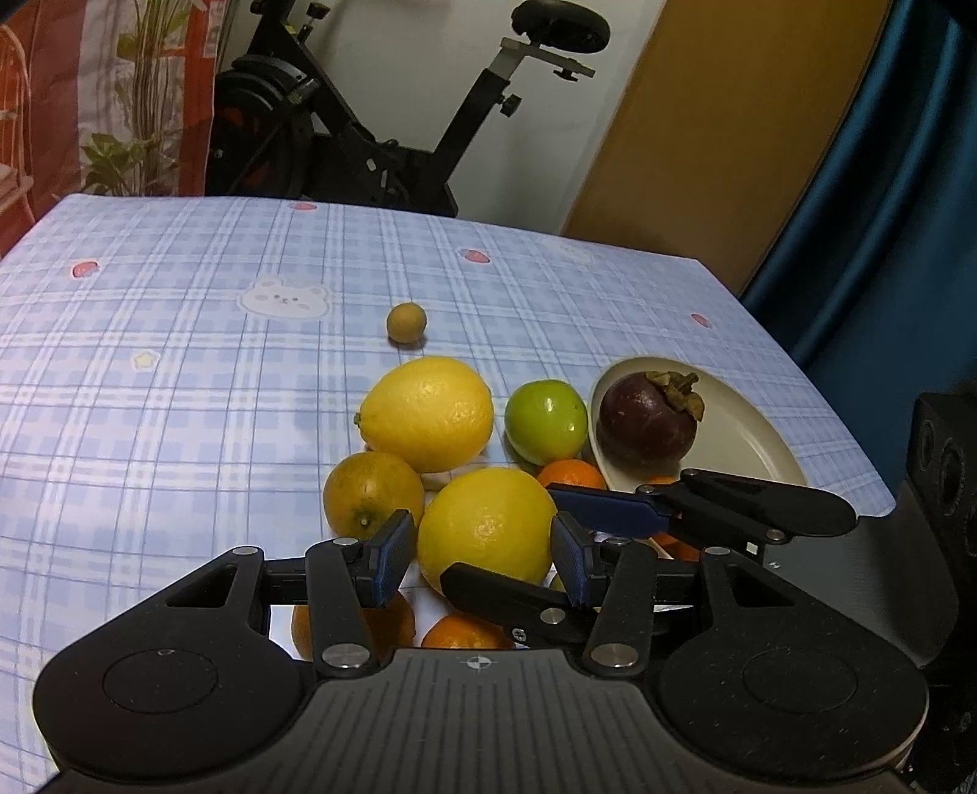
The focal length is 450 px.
Q1. From the camera's view, the small brown fruit seen at column 406, row 322 is on which side of the mangosteen: right or left?
A1. Left.

Q2. Suppose the small brown fruit seen at column 406, row 322 gets towed away from the mangosteen. Which side of the small brown fruit seen at column 406, row 322 is at the back, left or right?
A2. Right.

